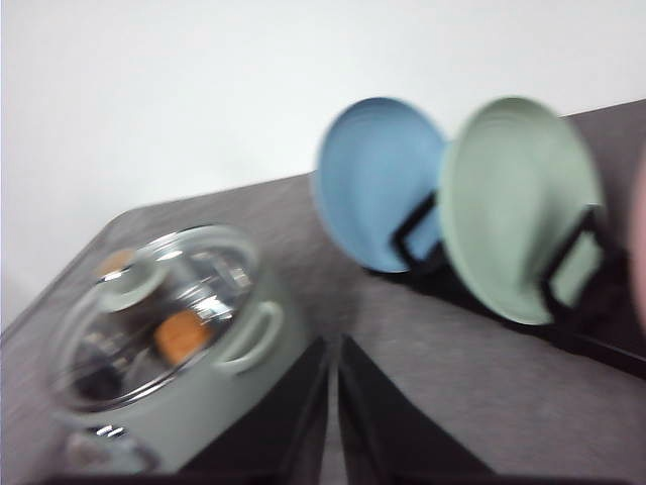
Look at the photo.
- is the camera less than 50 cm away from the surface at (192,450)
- yes
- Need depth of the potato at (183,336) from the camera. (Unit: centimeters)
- Looks like 46.1 cm.
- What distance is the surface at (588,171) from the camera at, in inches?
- About 17.0 in.
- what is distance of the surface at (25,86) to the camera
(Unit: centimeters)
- Its depth is about 91.1 cm.
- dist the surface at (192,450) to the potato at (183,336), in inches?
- I'd say 4.3 in.
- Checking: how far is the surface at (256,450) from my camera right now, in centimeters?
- Roughly 7.2 cm from the viewpoint.
